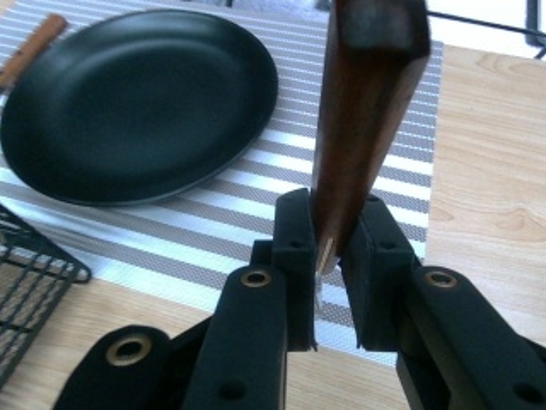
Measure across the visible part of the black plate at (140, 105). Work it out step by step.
True span ≈ 21.0 cm
Edge pixels: (3, 144), (276, 70)
Span in the image = √((276 - 3)² + (144 - 70)²) = 283 px
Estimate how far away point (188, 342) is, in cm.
6.5
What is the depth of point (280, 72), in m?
0.336
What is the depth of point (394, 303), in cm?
8.0
